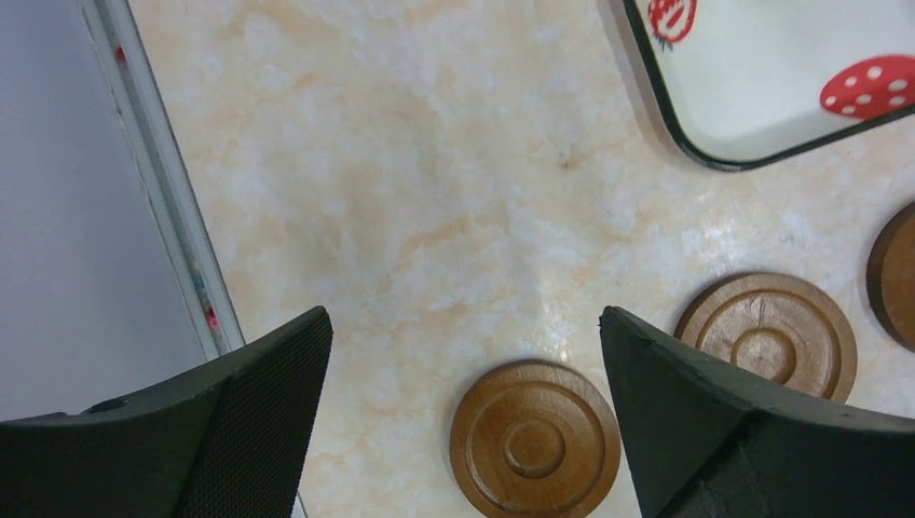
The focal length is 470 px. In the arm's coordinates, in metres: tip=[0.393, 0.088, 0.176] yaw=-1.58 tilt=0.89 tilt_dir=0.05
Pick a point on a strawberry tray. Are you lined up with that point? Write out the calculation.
Strawberry tray: at (779, 75)
Where the gripper would land, going straight down: (484, 293)
Offset right in the picture ≈ 0.185 m
Offset up in the picture ≈ 0.138 m
Picture right, in the arm's axes = (cos(yaw), sin(yaw)) = (cos(-1.58), sin(-1.58)) = (-0.009, -1.000)
Picture up, in the arm's axes = (-sin(yaw), cos(yaw)) = (1.000, -0.009)
Move = offset right × picture right + offset up × picture up = 0.185 × (-0.009, -1.000) + 0.138 × (1.000, -0.009) = (0.136, -0.186) m
Target = tip + move = (0.393, 0.088) + (0.136, -0.186) = (0.529, -0.098) m
Distance to move = √(0.136² + (-0.186)²) = 0.230 m
Lined up (within 0.02 m)? 0.230 ≥ 0.02, so no
